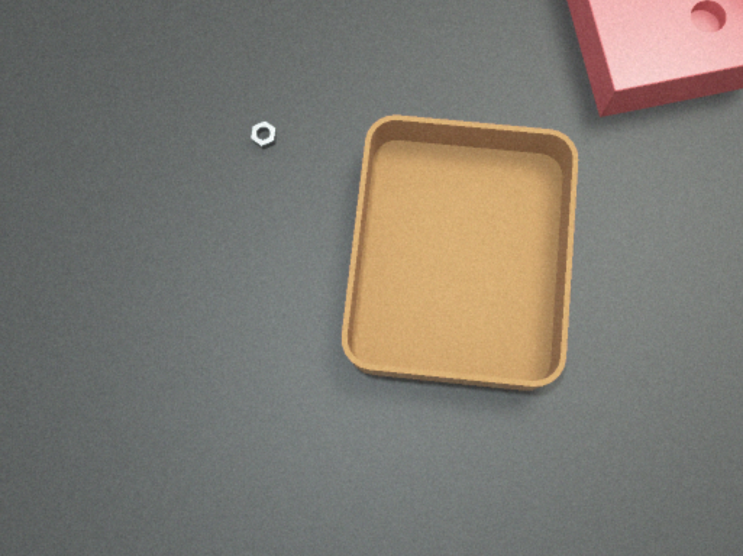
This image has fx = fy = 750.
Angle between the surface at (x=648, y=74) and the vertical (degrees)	90 degrees
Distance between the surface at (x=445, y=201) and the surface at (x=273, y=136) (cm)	10.5 centimetres
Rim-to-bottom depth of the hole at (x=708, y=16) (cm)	1.0 centimetres
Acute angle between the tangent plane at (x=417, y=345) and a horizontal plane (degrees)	0 degrees
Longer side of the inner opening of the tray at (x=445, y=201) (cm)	13.2 centimetres
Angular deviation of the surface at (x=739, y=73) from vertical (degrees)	1 degree
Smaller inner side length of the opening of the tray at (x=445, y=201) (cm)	10.8 centimetres
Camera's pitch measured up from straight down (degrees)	13 degrees
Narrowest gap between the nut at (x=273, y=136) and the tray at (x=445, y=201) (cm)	5.5 centimetres
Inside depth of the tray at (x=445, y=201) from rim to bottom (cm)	2.8 centimetres
